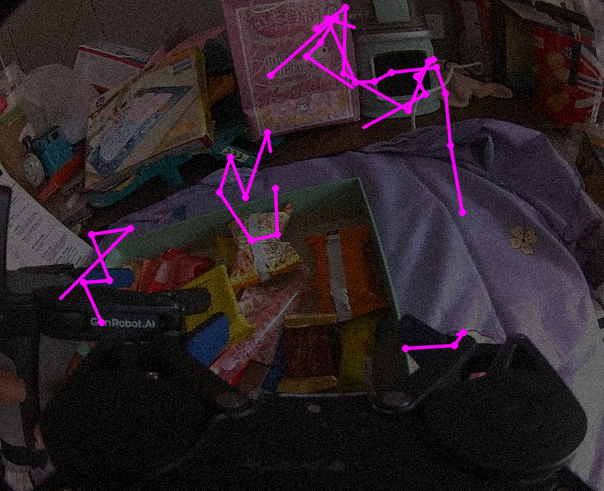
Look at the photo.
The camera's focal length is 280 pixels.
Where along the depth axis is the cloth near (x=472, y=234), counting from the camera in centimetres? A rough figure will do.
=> 29 cm
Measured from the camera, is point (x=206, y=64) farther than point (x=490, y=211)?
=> yep
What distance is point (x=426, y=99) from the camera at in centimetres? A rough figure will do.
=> 45 cm
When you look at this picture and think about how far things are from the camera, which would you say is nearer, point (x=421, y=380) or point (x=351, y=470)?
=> point (x=351, y=470)
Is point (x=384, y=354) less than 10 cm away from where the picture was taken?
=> nope
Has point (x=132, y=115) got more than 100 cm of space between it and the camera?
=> nope
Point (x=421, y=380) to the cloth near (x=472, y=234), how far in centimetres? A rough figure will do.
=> 28 cm
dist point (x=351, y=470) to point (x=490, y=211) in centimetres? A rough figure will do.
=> 35 cm
